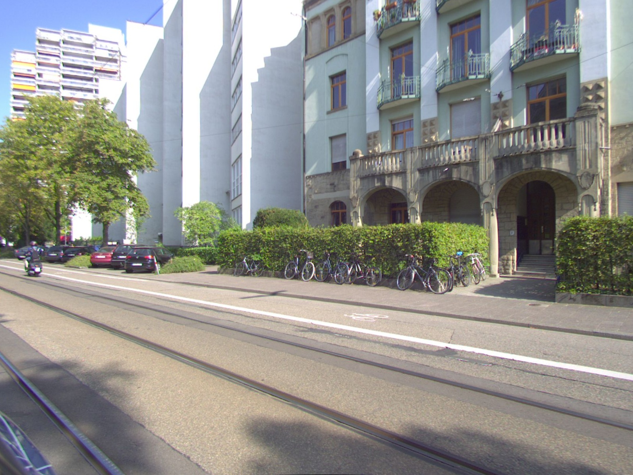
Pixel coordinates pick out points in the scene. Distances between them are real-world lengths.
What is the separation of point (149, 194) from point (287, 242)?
34.3m

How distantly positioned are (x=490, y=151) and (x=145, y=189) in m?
39.8

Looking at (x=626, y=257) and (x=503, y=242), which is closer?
(x=626, y=257)

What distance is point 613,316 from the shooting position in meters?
7.32

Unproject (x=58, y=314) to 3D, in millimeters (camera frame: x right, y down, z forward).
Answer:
(-5407, 1568, 8397)

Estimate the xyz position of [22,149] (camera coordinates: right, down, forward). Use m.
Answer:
(-26.69, -7.83, 36.48)

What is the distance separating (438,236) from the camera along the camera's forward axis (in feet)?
37.3

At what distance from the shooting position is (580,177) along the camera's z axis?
40.1 ft

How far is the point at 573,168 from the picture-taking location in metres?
12.4

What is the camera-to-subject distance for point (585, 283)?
891cm

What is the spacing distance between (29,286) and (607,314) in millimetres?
17459

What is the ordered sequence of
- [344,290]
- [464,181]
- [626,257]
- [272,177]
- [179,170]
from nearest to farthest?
1. [626,257]
2. [344,290]
3. [464,181]
4. [272,177]
5. [179,170]

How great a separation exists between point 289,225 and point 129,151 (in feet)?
54.5

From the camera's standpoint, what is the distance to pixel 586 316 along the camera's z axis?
7515mm

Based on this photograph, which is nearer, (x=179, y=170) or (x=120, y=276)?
(x=120, y=276)

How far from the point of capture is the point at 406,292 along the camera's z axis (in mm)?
11152

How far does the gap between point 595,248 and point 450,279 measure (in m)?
3.57

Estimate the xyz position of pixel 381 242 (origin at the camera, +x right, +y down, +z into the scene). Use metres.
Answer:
(2.10, 0.17, 12.64)

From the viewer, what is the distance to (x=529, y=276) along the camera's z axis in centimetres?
1407

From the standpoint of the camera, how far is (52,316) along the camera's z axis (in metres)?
8.17

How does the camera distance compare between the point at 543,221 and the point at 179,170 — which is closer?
the point at 543,221

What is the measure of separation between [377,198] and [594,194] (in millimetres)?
9271

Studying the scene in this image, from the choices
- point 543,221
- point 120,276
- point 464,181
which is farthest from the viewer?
point 120,276
